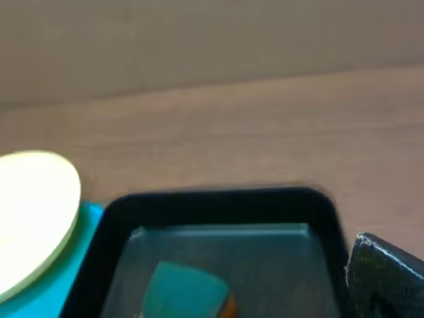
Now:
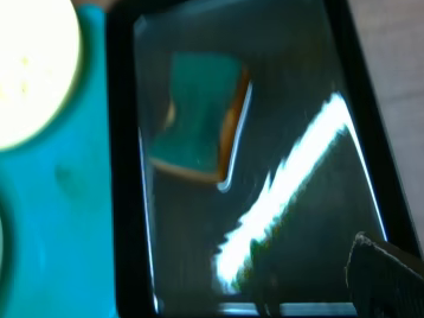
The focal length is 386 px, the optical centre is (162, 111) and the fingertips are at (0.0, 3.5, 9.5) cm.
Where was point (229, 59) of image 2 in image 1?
[216, 280]
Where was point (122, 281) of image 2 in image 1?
out of view
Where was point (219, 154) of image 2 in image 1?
out of view
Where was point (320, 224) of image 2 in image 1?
out of view
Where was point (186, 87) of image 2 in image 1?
[161, 302]
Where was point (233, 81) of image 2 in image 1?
[217, 303]
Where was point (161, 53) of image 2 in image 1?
[148, 260]
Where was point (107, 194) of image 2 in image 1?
out of view
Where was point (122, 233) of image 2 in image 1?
out of view
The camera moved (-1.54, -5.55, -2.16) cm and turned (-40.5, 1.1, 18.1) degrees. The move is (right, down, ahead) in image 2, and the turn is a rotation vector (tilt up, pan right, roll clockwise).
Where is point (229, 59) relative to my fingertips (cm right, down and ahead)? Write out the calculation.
Match in image 1: (216, 280)
Lens distortion: small
Corrected for the turn = (216, 280) rotated by (40.5, -1.1, -18.1) degrees = (211, -25)
Disparity in y = -25 − 59 = -84 px
Pixels from centre = -25 − 111 = -136 px
Depth = (focal length × move down − pixels from centre × move ahead) ÷ disparity = (386 × (-5.55) − (-136) × (-2.16)) ÷ (-84) = (-2142.3 − 293.76) ÷ (-84) = -2436.06 ÷ (-84) = 29.0 cm
Right of the camera = (x − centre x) × depth ÷ focal length = (229 − 162) × 29.0 ÷ 386 = 5.0 cm
Down from the camera = (y − centre y) × depth ÷ focal length = (59 − 111) × 29.0 ÷ 386 = -3.9 cm
From the fingertips = (right, down, depth) − fingertips = (5.0, -3.9, 29.0) − (0.0, 3.5, 9.5) = (5.0, -7.4, 19.5) cm
Would closing now pinch that exact spot? no
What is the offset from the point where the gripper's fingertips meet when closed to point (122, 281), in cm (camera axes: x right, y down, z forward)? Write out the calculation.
Match in image 1: out of view, so can't triangulate
Depth ≈ 29.2 cm
Right of the camera = (x − centre x) × depth ÷ focal length = (122 − 162) × 29.2 ÷ 386 = -3.0 cm
Down from the camera = (y − centre y) × depth ÷ focal length = (281 − 111) × 29.2 ÷ 386 = 12.9 cm
From the fingertips = (right, down, depth) − fingertips = (-3.0, 12.9, 29.2) − (0.0, 3.5, 9.5) = (-3.0, 9.4, 19.7) cm
Would closing now pinch that exact spot? no
